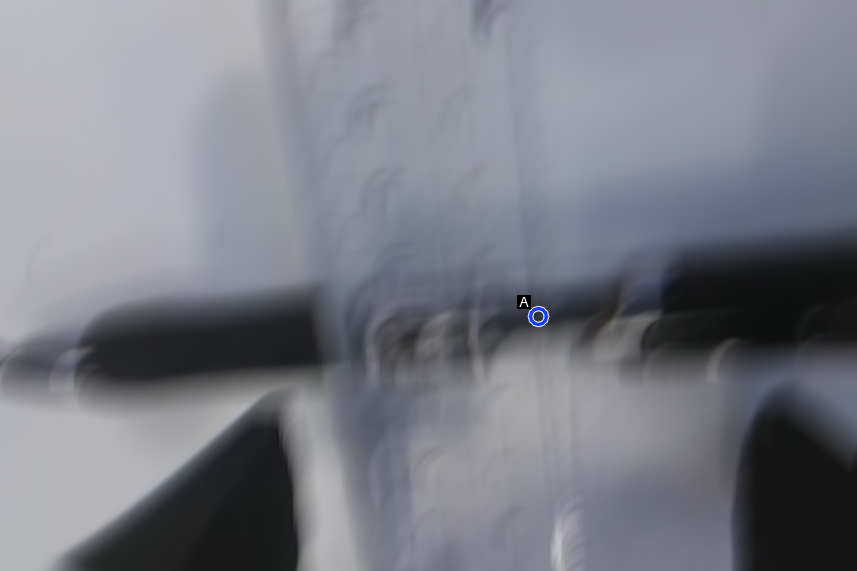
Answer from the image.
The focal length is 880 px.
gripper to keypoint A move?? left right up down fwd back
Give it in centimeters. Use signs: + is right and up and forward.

+0.3, +1.7, +0.0

